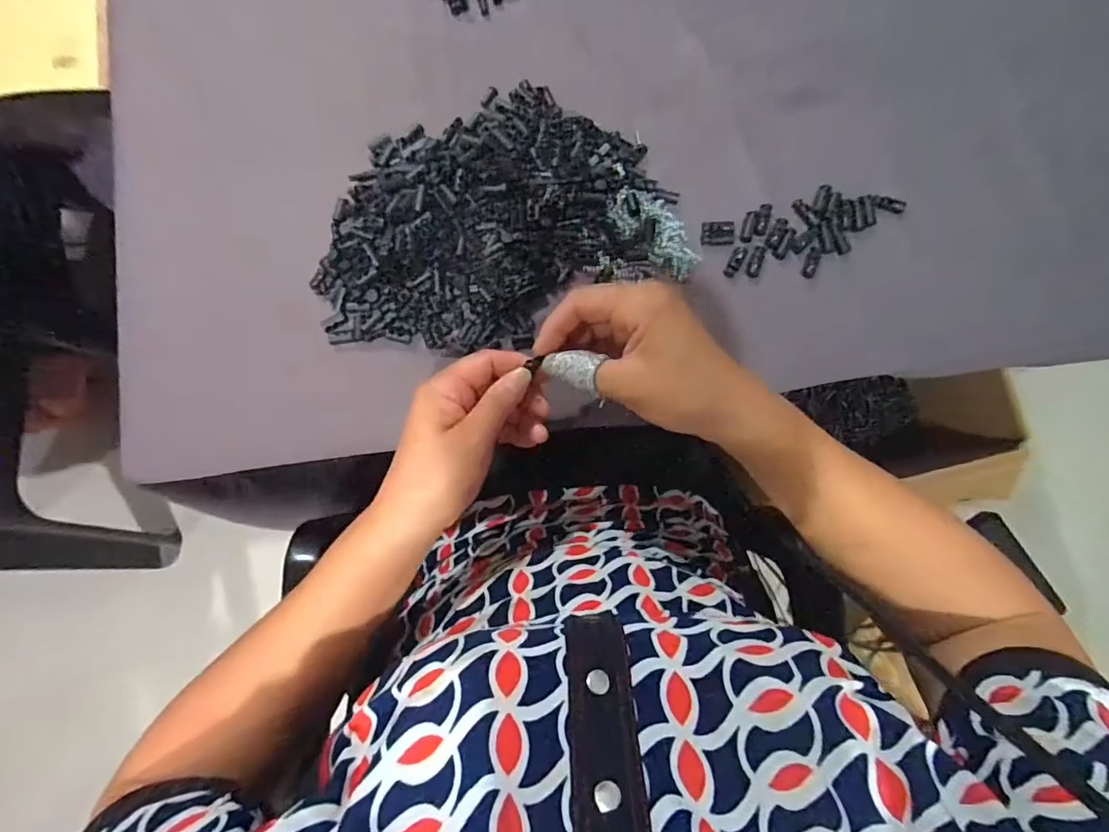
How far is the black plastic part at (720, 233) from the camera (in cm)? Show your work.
Edges: (700, 233), (735, 233)
True span ≈ 2.7 cm
Span in pixels = 735 - 700 = 35 px
Focal length ≈ 510 px
Depth = focal length × true span / span in pixels = 510 × 2.7 / 35 = 39.3 cm
